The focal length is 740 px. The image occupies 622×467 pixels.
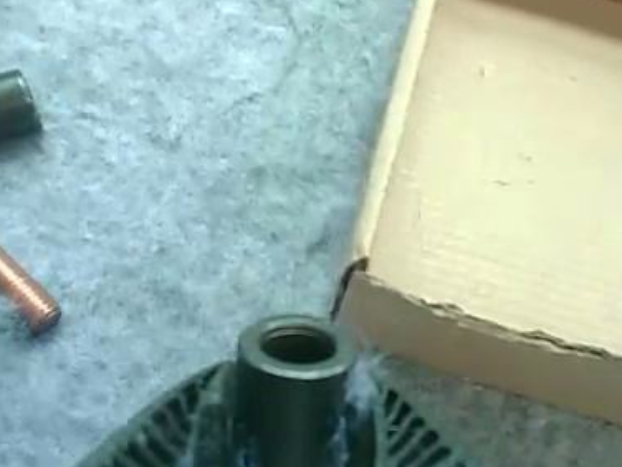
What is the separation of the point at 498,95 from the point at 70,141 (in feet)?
0.442

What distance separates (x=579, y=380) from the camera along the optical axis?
0.174 metres

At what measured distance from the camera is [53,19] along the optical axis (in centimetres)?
23.9

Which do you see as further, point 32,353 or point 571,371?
point 32,353

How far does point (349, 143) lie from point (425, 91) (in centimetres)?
3.3

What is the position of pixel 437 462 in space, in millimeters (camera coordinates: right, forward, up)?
(17, 100, -31)

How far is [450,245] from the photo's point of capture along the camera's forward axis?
218mm

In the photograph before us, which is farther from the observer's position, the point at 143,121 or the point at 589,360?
the point at 143,121

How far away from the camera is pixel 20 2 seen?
240 mm

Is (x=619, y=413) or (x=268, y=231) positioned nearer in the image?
(x=619, y=413)

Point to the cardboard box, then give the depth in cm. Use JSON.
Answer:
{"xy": [559, 346], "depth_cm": 15.9}

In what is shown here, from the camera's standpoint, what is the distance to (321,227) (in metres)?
0.217

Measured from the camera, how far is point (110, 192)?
0.215 meters

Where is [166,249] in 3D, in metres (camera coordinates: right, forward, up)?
(-0.040, 0.210, -0.004)

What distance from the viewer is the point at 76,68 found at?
0.232 m

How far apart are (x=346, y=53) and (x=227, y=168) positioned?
2.29 inches

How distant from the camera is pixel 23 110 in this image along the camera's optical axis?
0.210 meters

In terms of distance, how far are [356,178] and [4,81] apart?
103 mm
